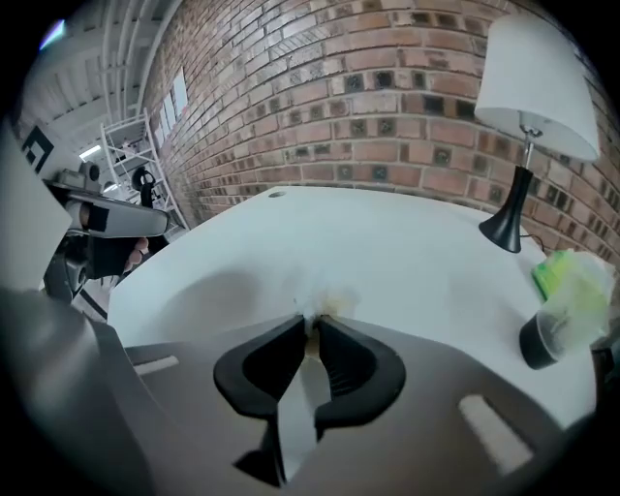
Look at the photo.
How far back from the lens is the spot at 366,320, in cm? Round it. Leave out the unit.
11

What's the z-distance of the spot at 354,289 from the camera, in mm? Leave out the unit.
138

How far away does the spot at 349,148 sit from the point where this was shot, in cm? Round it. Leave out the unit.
35

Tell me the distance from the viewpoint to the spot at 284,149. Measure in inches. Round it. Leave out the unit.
17

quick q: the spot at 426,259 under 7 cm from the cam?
no

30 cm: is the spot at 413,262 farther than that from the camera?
no

